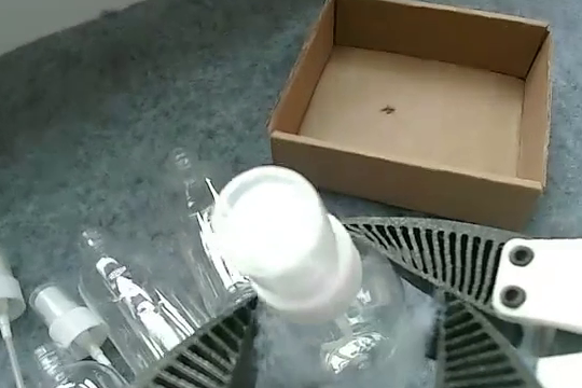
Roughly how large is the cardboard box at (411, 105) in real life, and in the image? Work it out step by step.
Real size ≈ 15.8 cm
Edges: (287, 85), (548, 128)
Size in the image = √((548 − 287)² + (128 − 85)²) = 265 px
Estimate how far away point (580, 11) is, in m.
0.407
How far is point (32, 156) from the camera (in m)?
0.332
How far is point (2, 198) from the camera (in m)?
0.312
